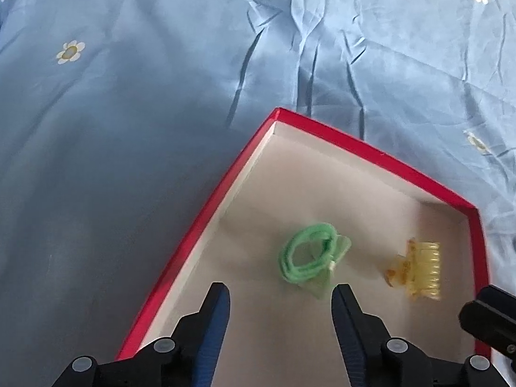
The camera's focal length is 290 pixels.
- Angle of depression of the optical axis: 49 deg
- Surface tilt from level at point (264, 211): 6 deg
